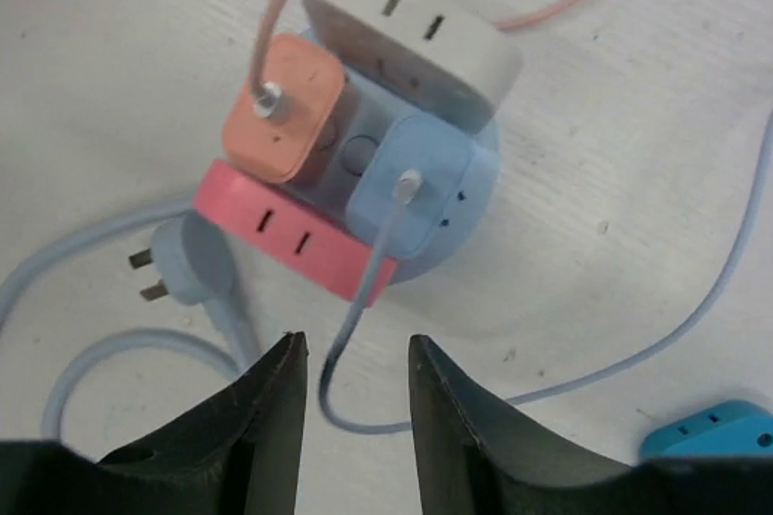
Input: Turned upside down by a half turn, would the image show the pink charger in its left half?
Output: no
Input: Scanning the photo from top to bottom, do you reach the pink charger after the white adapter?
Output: yes
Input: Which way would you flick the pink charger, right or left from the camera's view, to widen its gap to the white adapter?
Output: left
